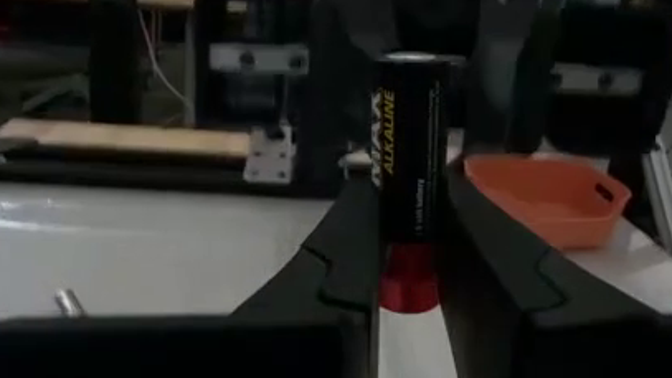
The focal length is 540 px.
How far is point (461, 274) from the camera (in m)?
0.083
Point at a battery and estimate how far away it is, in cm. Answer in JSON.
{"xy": [408, 116], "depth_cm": 9.2}
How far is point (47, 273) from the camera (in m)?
0.420
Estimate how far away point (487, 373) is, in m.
0.073
